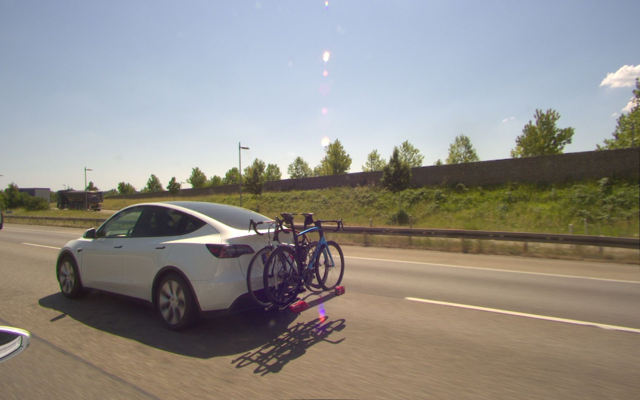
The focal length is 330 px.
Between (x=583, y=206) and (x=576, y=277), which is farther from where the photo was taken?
(x=583, y=206)

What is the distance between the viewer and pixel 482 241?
1163cm

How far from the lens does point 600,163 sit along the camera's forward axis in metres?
23.2

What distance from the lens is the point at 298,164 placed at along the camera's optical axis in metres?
78.2

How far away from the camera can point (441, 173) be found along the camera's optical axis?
30.9 meters

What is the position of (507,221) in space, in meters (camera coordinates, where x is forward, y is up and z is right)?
(23.14, -1.06, 13.24)

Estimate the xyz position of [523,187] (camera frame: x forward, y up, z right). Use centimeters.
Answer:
(2563, 137, 1591)

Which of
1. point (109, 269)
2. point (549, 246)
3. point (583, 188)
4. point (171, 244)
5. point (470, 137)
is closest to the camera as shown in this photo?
point (171, 244)

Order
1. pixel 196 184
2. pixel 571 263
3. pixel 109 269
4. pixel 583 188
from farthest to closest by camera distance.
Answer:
pixel 196 184
pixel 583 188
pixel 571 263
pixel 109 269

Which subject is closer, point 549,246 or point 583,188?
point 549,246

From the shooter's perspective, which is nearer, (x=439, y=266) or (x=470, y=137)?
(x=439, y=266)

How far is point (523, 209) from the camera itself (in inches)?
936

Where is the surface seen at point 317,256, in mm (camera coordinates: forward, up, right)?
(3619, -535, -36)

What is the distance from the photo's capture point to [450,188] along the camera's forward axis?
29.7m

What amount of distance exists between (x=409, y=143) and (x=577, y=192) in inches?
1524

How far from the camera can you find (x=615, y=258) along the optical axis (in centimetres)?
965

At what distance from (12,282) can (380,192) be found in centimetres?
3014

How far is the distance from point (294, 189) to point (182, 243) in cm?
3970

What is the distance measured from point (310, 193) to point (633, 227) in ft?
94.6

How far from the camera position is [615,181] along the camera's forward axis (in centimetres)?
2231

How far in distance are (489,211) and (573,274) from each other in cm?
1823

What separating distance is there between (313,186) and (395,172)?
52.6 feet

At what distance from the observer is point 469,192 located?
28.0 meters
